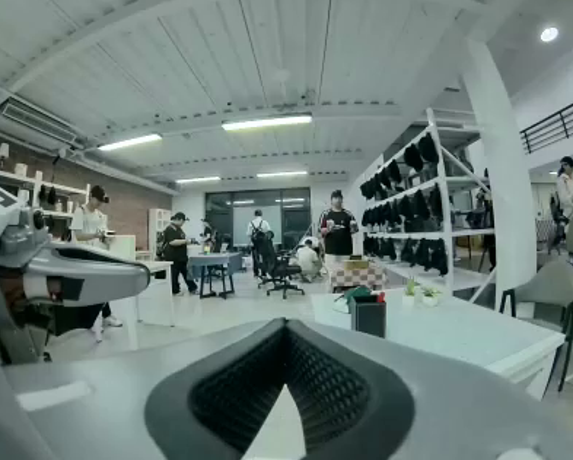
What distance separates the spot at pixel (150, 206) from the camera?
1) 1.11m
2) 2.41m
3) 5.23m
3) 5.23m
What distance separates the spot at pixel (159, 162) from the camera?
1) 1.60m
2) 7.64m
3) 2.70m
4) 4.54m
4) 4.54m
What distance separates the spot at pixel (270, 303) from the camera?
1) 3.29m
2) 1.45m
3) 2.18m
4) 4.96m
1) 3.29m
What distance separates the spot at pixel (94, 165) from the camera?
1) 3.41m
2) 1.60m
1) 3.41m
